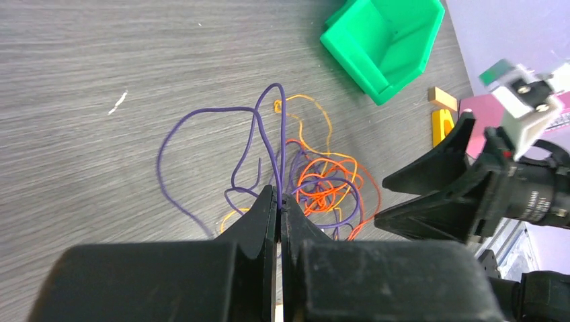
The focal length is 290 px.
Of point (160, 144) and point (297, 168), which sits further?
point (297, 168)

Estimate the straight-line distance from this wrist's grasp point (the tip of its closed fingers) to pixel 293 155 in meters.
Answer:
0.17

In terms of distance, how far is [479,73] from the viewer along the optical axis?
0.64 meters

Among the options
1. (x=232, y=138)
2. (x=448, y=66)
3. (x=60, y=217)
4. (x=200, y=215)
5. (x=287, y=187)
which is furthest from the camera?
(x=448, y=66)

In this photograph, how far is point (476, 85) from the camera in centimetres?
62.6

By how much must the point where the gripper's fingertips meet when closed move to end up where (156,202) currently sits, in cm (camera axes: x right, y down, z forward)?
(-10.4, 1.5, 9.1)

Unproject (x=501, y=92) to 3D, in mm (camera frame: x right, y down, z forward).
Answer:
(167, -54, 222)

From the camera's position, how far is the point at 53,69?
0.21 metres

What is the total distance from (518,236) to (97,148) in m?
0.82

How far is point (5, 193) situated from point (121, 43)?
0.14 m

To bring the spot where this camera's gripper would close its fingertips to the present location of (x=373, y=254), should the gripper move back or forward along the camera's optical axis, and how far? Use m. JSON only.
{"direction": "back", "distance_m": 0.116}

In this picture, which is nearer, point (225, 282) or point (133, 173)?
point (225, 282)

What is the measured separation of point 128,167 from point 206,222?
0.262ft

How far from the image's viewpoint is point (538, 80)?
0.21m

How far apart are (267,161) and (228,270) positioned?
27.4cm

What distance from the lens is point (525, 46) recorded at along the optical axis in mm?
577

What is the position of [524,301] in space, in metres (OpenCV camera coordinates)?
(0.345, 0.202, 0.414)

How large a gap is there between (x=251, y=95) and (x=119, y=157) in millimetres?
140

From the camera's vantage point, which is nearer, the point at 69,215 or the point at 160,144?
the point at 69,215

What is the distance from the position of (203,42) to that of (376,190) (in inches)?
11.13

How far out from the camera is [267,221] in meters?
0.10

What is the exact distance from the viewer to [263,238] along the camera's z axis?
0.270 ft

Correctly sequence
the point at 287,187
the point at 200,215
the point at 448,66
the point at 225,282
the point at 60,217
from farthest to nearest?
the point at 448,66
the point at 287,187
the point at 200,215
the point at 60,217
the point at 225,282

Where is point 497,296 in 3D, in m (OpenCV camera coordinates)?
(0.328, 0.210, 0.445)

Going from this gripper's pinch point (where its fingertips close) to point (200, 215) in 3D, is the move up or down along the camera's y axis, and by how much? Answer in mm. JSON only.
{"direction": "down", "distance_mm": 30}

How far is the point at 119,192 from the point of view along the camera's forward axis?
0.741ft

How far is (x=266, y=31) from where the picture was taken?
330 millimetres
